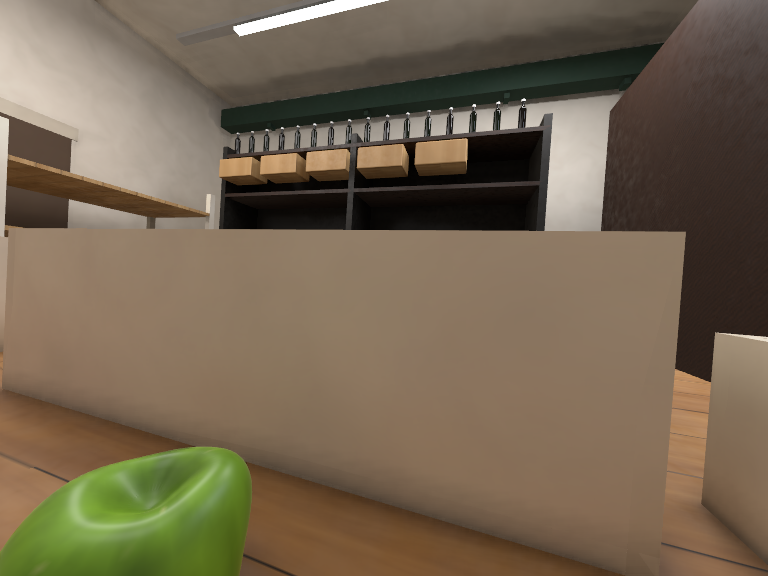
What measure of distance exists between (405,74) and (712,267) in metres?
3.985

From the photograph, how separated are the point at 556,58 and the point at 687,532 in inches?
186.47

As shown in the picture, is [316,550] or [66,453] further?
[66,453]

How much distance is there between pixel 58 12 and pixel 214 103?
5.898ft

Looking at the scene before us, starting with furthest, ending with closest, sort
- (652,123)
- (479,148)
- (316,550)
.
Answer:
(479,148) → (652,123) → (316,550)

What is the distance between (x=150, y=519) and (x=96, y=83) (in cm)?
491.8

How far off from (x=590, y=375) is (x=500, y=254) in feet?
0.383

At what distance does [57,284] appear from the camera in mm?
411

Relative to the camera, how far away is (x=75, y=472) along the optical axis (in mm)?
280

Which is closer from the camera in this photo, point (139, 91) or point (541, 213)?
point (541, 213)

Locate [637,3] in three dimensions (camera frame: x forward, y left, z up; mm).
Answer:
(2724, -2478, 2781)

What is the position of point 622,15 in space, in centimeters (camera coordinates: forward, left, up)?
(284.8, -243.8, 278.6)

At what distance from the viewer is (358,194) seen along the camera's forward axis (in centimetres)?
277.3

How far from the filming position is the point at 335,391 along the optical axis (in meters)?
0.281

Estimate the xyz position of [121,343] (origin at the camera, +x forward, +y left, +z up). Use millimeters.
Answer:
(371, 350, -74)

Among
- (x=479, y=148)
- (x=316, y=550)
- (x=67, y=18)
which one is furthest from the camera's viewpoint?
(x=67, y=18)

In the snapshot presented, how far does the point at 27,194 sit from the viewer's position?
266.5 cm

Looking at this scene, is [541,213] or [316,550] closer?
[316,550]

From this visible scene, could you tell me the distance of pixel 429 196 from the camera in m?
2.697

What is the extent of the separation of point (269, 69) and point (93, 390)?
4899mm

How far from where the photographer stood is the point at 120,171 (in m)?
3.367

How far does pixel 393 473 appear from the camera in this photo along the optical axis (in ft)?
0.863

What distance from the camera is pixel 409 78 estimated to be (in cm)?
390.1
